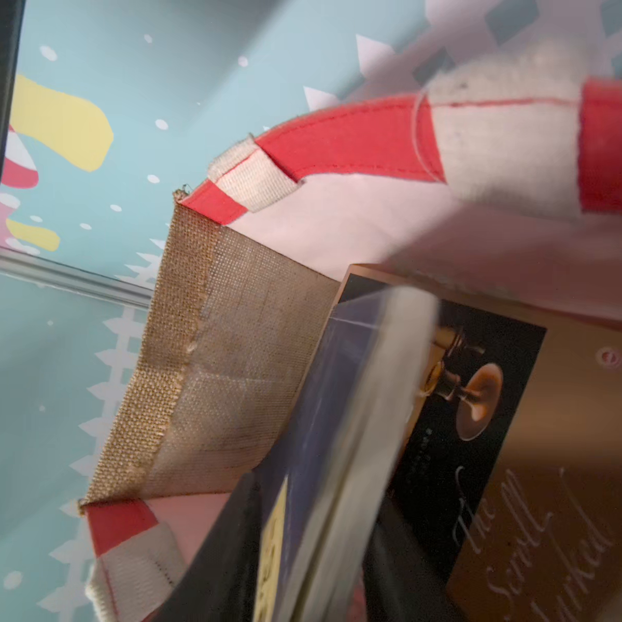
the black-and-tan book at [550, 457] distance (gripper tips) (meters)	0.114
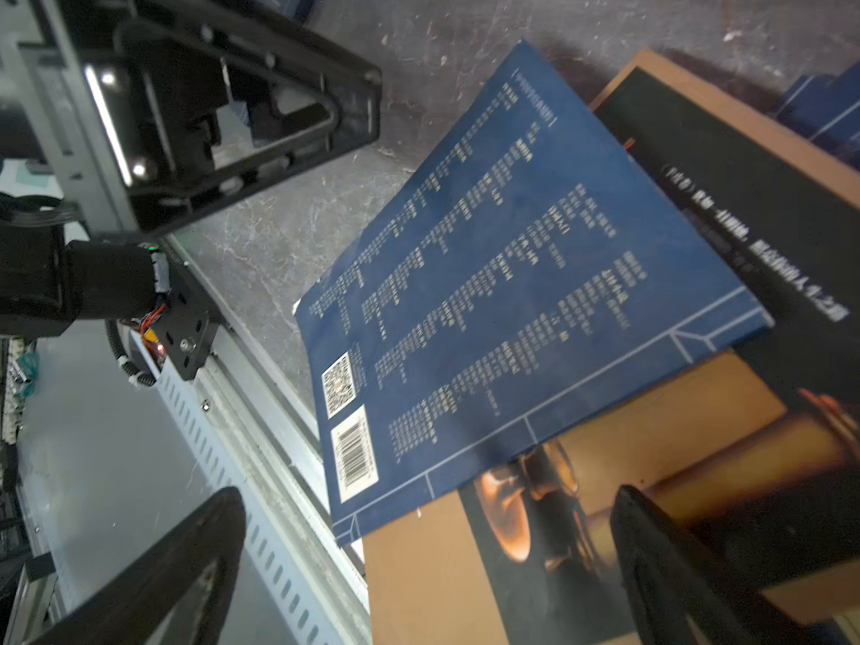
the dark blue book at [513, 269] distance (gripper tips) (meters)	0.081
